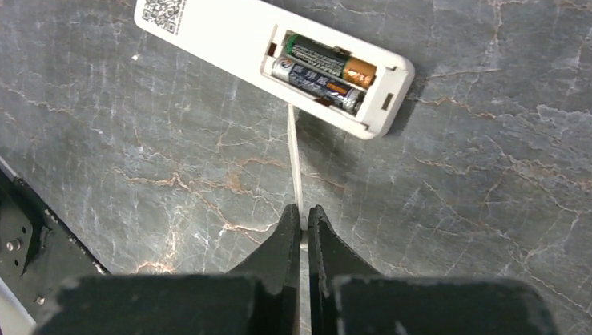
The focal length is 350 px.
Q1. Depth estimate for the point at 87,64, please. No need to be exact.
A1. 25 cm.

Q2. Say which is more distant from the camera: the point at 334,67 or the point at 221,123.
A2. The point at 221,123.

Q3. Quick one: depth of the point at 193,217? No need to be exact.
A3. 22 cm.

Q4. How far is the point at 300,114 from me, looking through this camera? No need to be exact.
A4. 17 cm.

